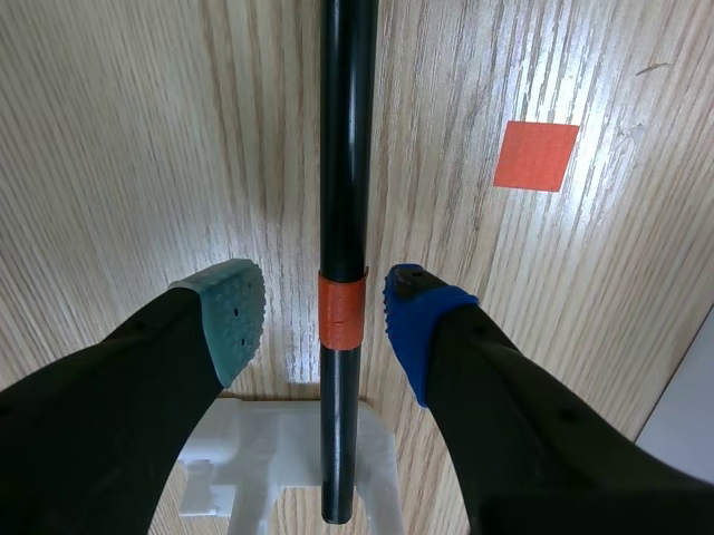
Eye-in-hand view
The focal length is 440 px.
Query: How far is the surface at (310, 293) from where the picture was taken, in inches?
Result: about 5.7 inches
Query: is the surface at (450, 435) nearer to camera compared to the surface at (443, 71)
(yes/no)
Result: yes
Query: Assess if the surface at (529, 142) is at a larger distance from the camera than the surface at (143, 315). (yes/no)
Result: yes
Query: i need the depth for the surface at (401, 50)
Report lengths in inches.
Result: about 4.2 inches
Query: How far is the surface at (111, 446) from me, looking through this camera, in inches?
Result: about 2.4 inches
